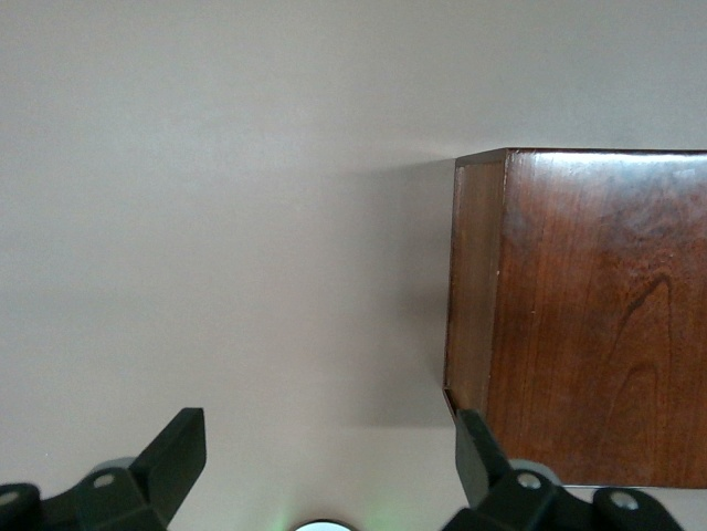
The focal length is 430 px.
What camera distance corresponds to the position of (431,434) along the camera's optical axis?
26.28 inches

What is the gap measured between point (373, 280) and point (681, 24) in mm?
516

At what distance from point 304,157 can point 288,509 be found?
559 millimetres

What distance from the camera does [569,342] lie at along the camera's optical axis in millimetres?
412

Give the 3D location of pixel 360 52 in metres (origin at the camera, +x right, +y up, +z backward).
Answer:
(0.005, 0.284, -0.556)

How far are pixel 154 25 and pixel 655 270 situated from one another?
648 millimetres

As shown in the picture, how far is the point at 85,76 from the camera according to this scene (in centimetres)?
56.4

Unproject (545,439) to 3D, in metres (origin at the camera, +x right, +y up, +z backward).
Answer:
(0.192, -0.173, -0.435)

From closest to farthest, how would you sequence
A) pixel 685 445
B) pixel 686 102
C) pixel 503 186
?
pixel 503 186 < pixel 685 445 < pixel 686 102

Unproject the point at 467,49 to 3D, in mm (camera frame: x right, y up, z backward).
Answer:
(144, 288, -554)

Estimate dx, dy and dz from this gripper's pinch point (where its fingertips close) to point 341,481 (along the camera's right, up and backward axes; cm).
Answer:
(-1.4, -27.8, -52.3)

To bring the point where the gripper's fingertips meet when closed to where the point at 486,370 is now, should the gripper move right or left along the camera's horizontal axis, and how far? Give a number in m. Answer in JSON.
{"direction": "right", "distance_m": 0.140}

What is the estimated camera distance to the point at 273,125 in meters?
0.576

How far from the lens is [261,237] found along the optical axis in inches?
23.88

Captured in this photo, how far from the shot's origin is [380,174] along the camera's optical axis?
0.587 m

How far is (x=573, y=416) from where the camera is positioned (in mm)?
429

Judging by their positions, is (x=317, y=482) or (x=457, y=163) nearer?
(x=457, y=163)

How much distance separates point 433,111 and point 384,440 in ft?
1.620

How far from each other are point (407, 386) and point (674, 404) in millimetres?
334

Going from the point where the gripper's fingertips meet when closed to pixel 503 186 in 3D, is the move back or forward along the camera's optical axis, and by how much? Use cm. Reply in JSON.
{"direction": "forward", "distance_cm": 22.3}

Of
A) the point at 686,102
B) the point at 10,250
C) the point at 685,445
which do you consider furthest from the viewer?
the point at 10,250

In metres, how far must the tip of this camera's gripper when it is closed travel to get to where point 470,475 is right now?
0.055

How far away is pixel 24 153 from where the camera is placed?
0.585 meters

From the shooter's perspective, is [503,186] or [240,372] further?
[240,372]

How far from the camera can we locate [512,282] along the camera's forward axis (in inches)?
15.80

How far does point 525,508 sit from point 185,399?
655 mm
